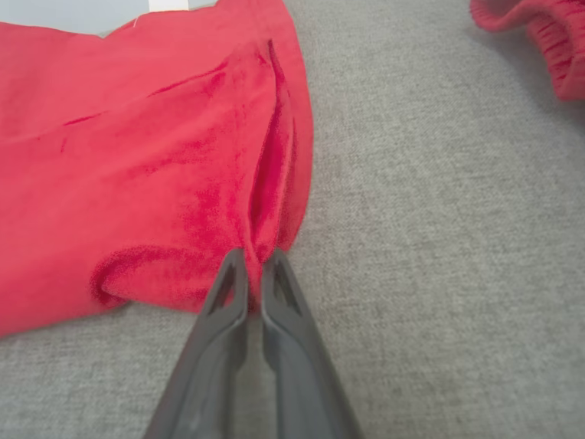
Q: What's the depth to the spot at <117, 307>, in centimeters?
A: 10.5 centimeters
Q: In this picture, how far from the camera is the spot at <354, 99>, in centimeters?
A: 14.8 centimeters
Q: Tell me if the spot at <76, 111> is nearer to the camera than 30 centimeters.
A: Yes
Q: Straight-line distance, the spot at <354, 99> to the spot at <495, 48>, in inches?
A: 2.4 inches
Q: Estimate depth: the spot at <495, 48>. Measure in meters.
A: 0.156 meters
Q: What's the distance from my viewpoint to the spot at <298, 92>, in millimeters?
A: 150 millimeters
